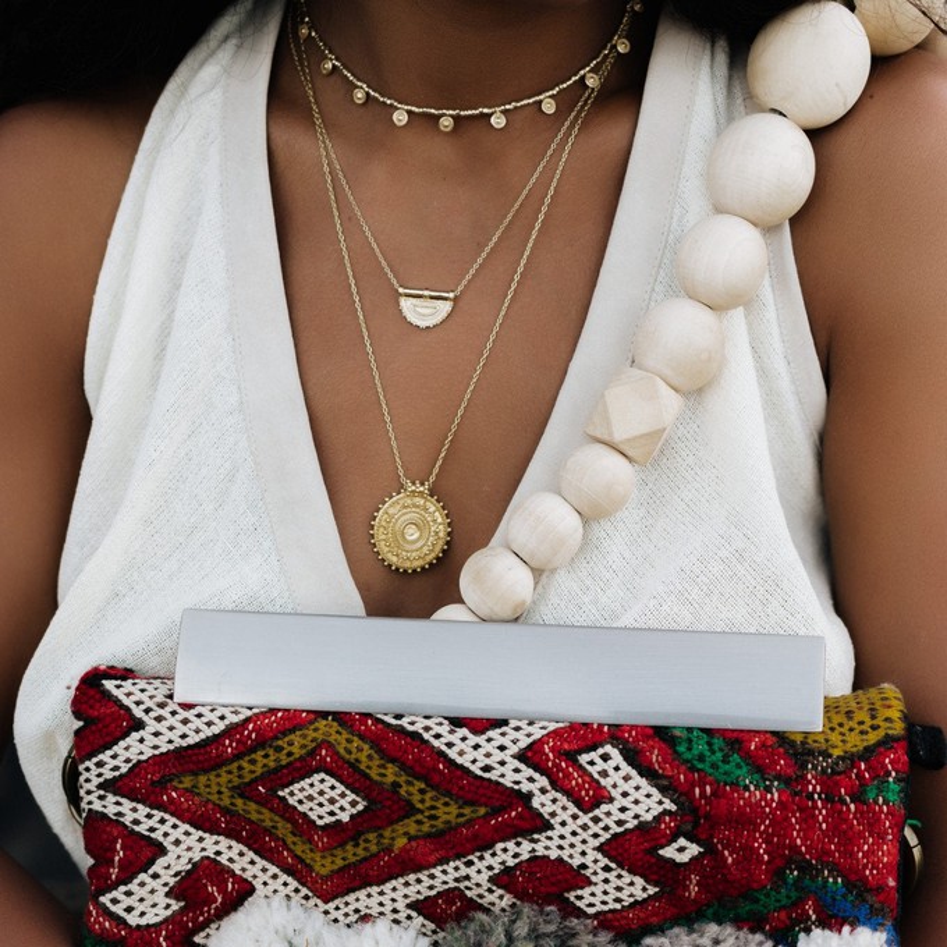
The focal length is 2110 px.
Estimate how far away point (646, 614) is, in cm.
73.5
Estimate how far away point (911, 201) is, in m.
0.740
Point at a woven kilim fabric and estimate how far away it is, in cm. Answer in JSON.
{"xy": [481, 819], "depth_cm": 69.1}
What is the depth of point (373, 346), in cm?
80.6
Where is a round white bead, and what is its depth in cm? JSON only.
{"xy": [762, 169], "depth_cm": 74.3}
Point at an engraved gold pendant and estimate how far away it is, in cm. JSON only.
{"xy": [411, 529], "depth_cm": 77.5}
